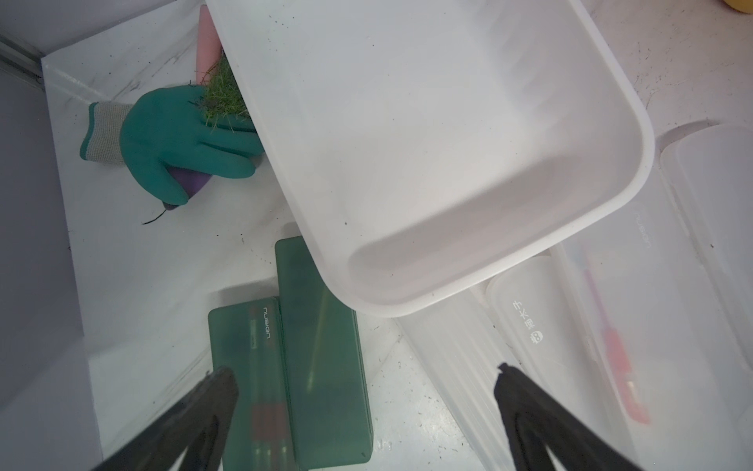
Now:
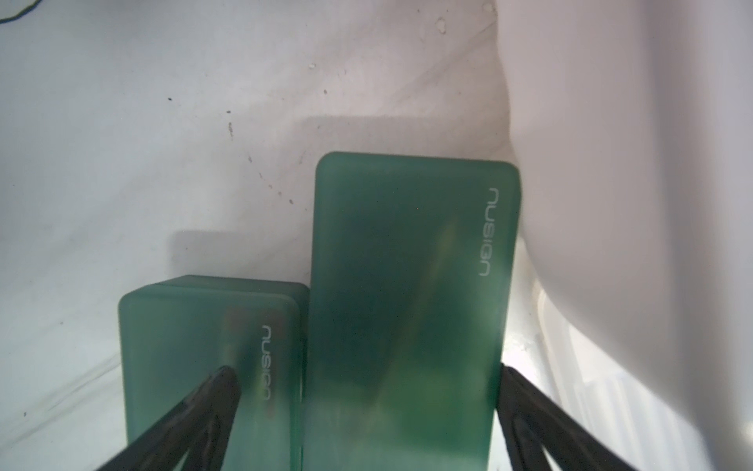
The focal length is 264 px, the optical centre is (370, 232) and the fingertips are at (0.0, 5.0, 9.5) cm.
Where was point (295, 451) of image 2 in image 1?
[283, 361]
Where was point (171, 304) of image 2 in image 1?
[229, 310]
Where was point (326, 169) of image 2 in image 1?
[277, 246]
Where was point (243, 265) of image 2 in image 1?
[253, 294]
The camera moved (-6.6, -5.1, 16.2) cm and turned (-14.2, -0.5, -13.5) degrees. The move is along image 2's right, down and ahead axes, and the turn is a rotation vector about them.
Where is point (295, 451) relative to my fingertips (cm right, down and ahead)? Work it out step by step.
Match in image 1: (283, 361)
Lens distortion: small
Corrected for the turn = (283, 361) rotated by (14.2, 0.5, 13.5) degrees = (274, 267)
Parallax in y = 267 − 451 = -184 px
Pixels from centre = 267 − 232 = 35 px
Depth = (focal length × move down − pixels from centre × move ahead) ÷ parallax = (264 × (-5.1) − 35 × 16.2) ÷ (-184) = (-1346.4 − 567) ÷ (-184) = -1913.4 ÷ (-184) = 10.4 cm
Right of the camera ≈ -3.0 cm
Down from the camera ≈ 8.1 cm
From the fingertips = (right, down, depth) − fingertips = (-3.0, 8.1, 10.4) − (0.0, 5.0, 9.5) = (-3.0, 3.1, 0.9) cm
Between the fingers? no
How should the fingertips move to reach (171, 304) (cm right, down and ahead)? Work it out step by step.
Match in image 1: (229, 310)
Lens distortion: small
Corrected for the turn = (229, 310) rotated by (14.2, 0.5, 13.5) degrees = (229, 210)
Parallax in y = 210 − 304 = -94 px
Pixels from centre = 210 − 232 = -22 px
Depth = (focal length × move down − pixels from centre × move ahead) ÷ parallax = (264 × (-5.1) − (-22) × 16.2) ÷ (-94) = (-1346.4 − (-356.4)) ÷ (-94) = -990 ÷ (-94) = 10.5 cm
Right of the camera ≈ -7.9 cm
Down from the camera ≈ 2.7 cm
From the fingertips = (right, down, depth) − fingertips = (-7.9, 2.7, 10.5) − (0.0, 5.0, 9.5) = (-7.9, -2.3, 1.0) cm
Between the fingers? no
